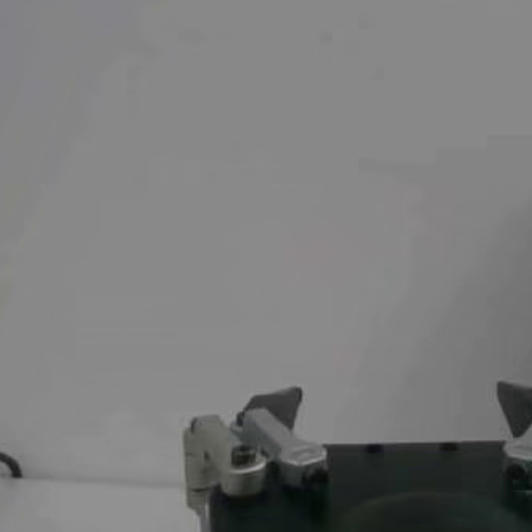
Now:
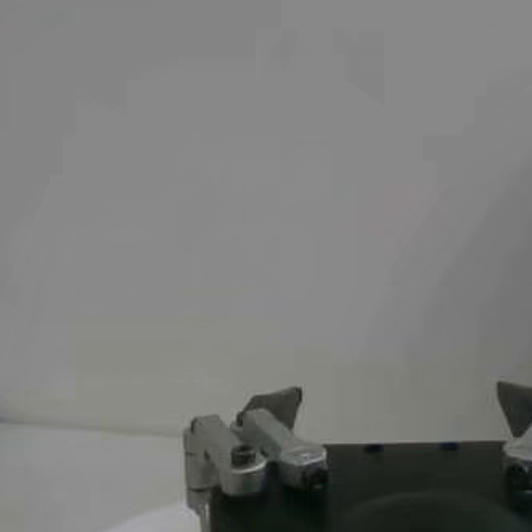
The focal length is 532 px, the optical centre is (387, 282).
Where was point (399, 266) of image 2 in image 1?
[393, 318]
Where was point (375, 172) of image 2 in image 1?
[367, 231]
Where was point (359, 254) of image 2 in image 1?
[354, 309]
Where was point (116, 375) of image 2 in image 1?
[129, 431]
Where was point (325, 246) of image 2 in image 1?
[321, 303]
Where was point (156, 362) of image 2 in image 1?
[166, 418]
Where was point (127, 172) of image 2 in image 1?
[138, 245]
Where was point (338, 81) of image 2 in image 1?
[328, 149]
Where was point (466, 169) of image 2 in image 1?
[456, 222]
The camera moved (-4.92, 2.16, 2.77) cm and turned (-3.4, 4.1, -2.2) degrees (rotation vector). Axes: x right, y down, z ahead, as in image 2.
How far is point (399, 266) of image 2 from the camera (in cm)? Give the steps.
In image 1: (393, 318)
Lens distortion: small
Corrected for the turn = (393, 318) rotated by (3.4, -4.1, 2.2) degrees = (354, 286)
Parallax in x = 354 − 399 = -45 px
Pixels from centre = 354 − 387 = -33 px
Depth = (focal length × move right − pixels from centre × move ahead) / parallax = (532 × (-4.92) − (-33) × 2.77) / (-45) = (-2617.44 − (-91.41)) / (-45) = -2526.03 / (-45) = 56.1 cm
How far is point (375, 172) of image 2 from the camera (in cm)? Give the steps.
In image 1: (367, 231)
Lens distortion: small
Corrected for the turn = (367, 231) rotated by (3.4, -4.1, 2.2) degrees = (331, 197)
Parallax in x = 331 − 375 = -44 px
Pixels from centre = 331 − 387 = -56 px
Depth = (focal length × move right − pixels from centre × move ahead) / parallax = (532 × (-4.92) − (-56) × 2.77) / (-44) = (-2617.44 − (-155.12)) / (-44) = -2462.32 / (-44) = 56.0 cm
